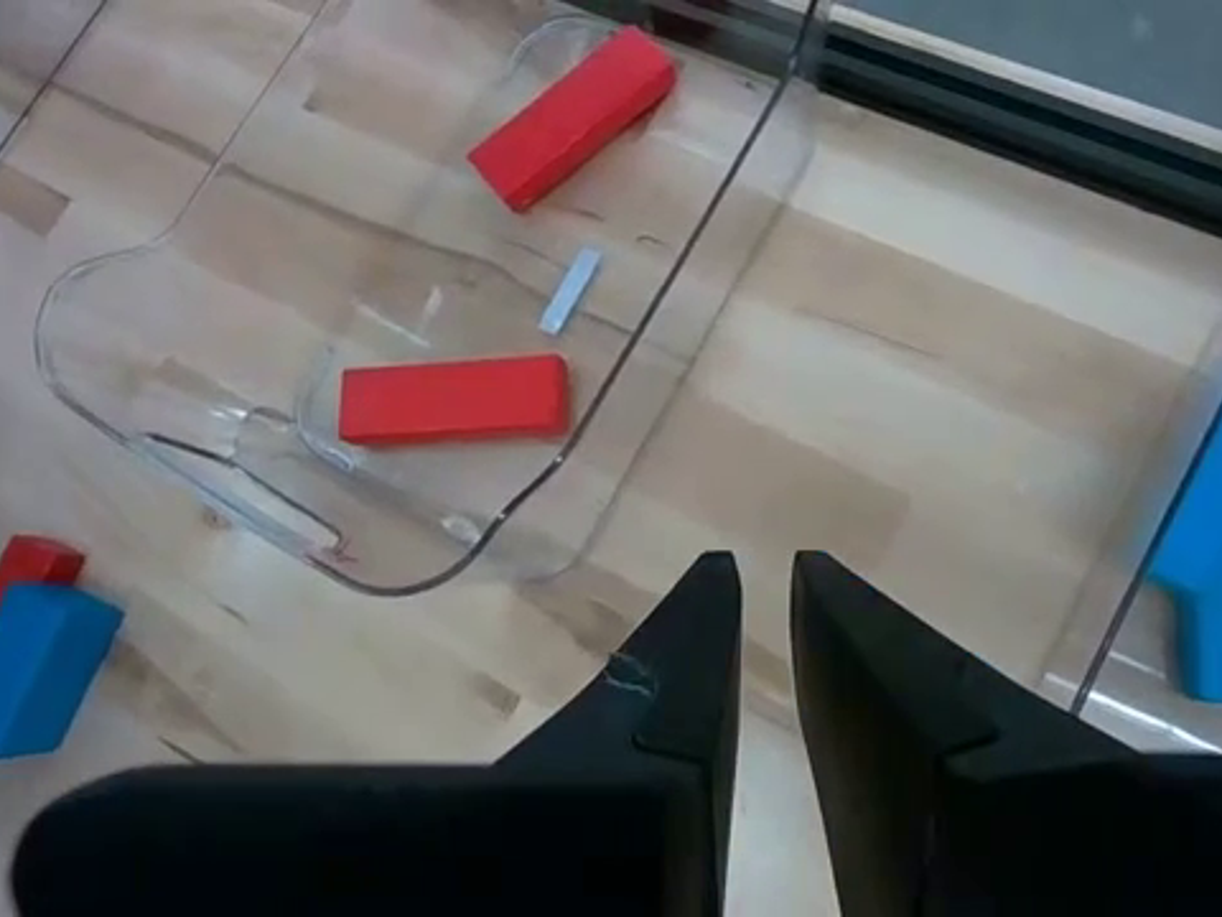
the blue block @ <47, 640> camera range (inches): 12.3
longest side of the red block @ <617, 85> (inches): 3.6
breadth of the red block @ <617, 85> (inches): 1.3
